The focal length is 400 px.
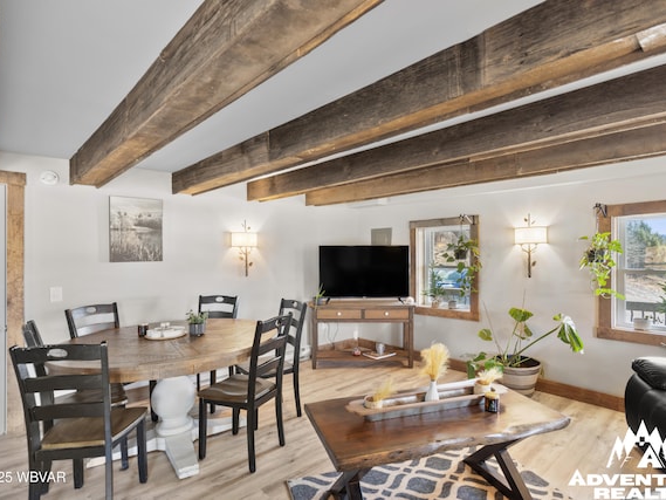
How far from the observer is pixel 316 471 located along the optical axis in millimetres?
2639

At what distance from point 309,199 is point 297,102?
308 cm

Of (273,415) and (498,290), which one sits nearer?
(273,415)

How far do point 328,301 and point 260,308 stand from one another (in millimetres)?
845

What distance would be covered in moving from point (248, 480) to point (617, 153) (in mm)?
3230

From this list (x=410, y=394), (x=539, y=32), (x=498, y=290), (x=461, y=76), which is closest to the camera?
(x=539, y=32)

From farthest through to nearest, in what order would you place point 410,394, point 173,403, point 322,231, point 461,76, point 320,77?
point 322,231 → point 173,403 → point 410,394 → point 320,77 → point 461,76

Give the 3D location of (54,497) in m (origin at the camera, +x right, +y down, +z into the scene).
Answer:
(-1.64, 1.46, 2.40)

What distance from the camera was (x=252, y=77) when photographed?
4.60ft

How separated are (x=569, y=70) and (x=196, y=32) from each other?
4.25 feet

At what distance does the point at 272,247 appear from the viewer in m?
5.02

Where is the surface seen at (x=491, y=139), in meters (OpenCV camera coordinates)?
(0.95, -0.66, 2.38)

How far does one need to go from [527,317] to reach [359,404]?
2.37m

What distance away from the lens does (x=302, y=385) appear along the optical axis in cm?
428

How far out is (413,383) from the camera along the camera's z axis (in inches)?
169

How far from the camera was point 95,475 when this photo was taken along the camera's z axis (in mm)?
2635

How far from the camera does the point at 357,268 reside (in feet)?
16.8

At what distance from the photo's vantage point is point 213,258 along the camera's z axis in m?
4.48

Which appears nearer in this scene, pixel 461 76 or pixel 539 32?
pixel 539 32

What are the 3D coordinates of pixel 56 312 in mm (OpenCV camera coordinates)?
(-2383, 536, 3513)

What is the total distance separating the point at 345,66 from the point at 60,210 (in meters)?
3.05

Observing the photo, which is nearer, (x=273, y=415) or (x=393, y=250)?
(x=273, y=415)

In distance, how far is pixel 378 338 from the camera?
5663 millimetres
